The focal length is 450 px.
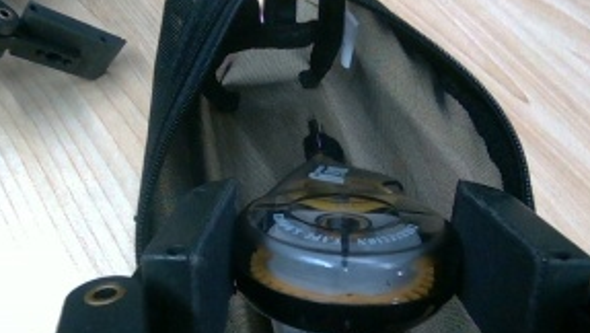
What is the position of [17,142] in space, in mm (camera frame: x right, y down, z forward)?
(-118, -10, 191)

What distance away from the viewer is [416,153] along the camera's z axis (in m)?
0.190

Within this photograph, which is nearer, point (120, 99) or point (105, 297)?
point (105, 297)

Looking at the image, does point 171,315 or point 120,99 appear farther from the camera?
point 120,99

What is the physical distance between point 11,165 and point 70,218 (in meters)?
0.037

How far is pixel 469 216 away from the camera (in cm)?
8.9

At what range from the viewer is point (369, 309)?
3.02 inches

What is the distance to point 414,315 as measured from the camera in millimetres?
79

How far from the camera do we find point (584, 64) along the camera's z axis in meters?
0.234

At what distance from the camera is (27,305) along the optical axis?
15.9cm

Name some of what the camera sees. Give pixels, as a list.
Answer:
- round tape measure [344,257]

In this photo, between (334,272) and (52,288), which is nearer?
(334,272)

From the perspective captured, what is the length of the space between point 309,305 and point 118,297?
0.032 metres

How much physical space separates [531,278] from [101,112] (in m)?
0.186

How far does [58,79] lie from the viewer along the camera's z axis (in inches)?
8.23

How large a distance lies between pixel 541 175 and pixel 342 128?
9.2cm

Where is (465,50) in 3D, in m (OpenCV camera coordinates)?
(0.088, -0.060, 0.234)

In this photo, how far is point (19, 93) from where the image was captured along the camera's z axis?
204 millimetres
